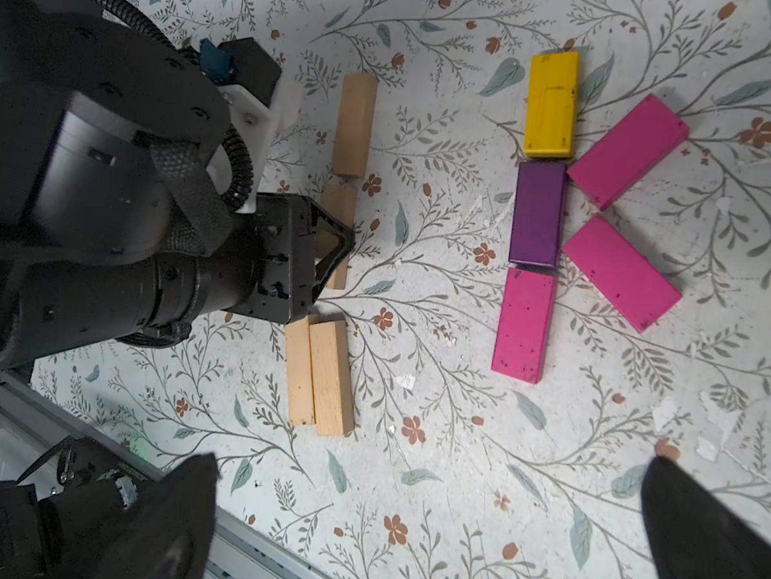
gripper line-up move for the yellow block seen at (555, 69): 7.4cm to the right, then 5.5cm up
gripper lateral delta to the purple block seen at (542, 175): 6.6cm to the right
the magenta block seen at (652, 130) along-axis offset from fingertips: 17.7cm
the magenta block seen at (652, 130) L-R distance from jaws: 12.1cm to the right
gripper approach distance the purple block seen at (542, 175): 19.0cm
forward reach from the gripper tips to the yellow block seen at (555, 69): 22.0cm
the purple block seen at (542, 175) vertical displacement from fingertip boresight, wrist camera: 0.1cm up
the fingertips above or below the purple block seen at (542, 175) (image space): below
